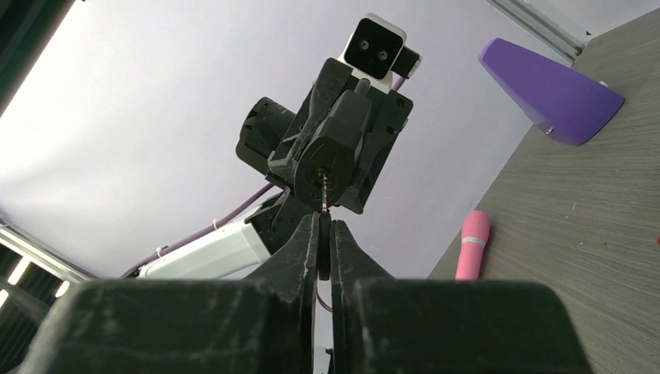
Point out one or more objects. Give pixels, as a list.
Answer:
- key (323, 253)

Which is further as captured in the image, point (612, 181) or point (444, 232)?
point (444, 232)

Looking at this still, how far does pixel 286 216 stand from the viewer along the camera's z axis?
349 millimetres

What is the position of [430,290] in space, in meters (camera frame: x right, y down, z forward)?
(0.010, 0.010, 0.034)

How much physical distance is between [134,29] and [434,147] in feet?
2.307

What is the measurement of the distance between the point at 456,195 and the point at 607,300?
1.458 feet

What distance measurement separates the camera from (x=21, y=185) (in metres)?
0.737

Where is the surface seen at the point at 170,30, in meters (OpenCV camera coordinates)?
(-0.348, -0.339, 0.718)

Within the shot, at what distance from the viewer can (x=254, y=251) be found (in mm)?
374

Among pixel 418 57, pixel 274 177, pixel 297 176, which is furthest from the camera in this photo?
pixel 274 177

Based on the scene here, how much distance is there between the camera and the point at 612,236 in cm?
37.0

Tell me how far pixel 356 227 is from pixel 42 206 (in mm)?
702

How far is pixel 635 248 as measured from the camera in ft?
1.113

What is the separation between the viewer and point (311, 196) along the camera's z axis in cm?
19.6

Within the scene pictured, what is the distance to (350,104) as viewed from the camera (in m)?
0.185

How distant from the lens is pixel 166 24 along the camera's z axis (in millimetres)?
716

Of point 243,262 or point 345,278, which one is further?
point 243,262

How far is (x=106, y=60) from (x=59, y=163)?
0.817 feet
